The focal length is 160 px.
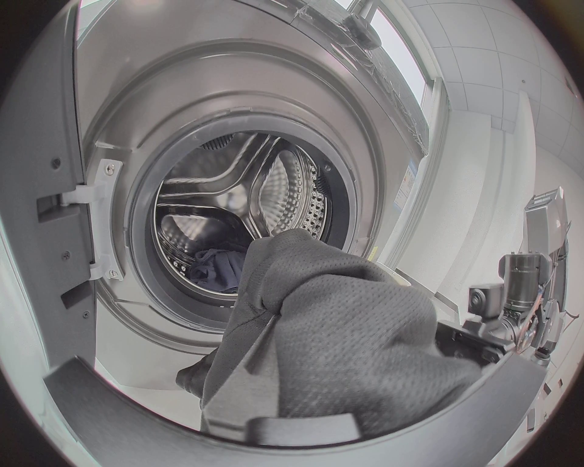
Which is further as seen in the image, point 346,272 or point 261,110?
point 261,110

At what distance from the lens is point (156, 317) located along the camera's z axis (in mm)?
160

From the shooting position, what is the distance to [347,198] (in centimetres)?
22.8

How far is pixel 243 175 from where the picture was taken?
1.326 feet

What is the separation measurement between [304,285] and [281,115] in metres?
0.157

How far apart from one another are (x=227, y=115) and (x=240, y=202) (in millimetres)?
329

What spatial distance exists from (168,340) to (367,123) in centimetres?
44.4

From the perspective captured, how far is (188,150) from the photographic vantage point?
11.2cm

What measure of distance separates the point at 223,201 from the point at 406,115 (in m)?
0.458

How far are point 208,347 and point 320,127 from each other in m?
0.383

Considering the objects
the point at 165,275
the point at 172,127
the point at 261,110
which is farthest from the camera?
the point at 165,275

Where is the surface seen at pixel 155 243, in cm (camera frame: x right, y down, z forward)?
(-19.0, 1.5, 17.8)

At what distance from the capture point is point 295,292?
7.3cm

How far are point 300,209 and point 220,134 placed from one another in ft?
1.475

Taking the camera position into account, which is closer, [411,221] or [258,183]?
[258,183]

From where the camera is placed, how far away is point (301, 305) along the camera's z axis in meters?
0.069

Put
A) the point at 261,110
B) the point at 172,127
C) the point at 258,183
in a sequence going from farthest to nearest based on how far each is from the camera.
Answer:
1. the point at 258,183
2. the point at 261,110
3. the point at 172,127

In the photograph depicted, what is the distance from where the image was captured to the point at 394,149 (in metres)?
0.225

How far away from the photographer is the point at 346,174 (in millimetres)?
205

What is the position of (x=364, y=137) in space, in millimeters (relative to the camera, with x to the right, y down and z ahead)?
(104, -137, 193)

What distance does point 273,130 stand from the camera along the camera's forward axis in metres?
0.139

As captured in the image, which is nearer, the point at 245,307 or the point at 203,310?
the point at 245,307

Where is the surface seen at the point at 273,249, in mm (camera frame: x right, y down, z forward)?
(-12, 11, 107)
